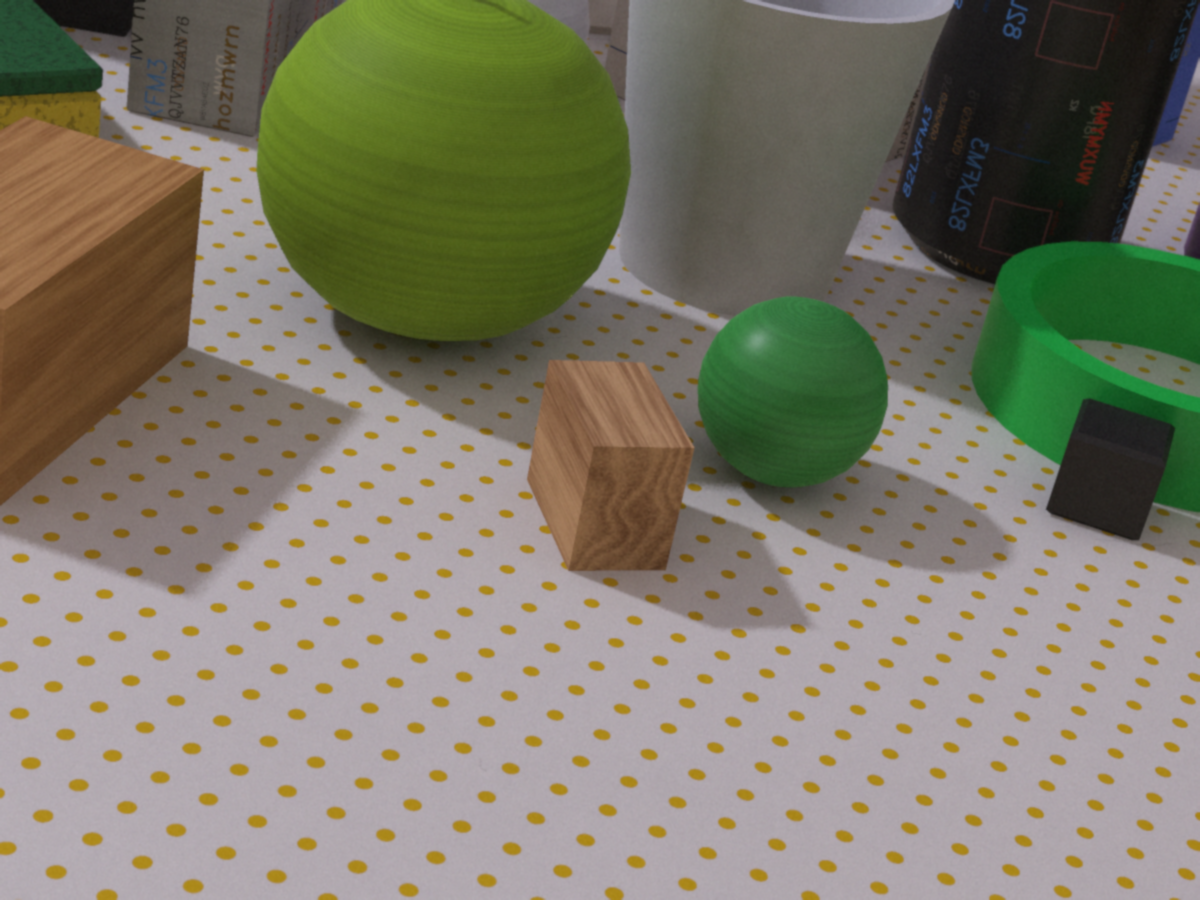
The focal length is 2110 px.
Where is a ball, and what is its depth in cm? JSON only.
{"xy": [792, 392], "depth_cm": 42.3}
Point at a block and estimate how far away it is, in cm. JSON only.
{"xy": [608, 465], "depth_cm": 39.4}
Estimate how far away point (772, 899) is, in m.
0.333
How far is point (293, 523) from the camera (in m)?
0.402
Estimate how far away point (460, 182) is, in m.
0.430
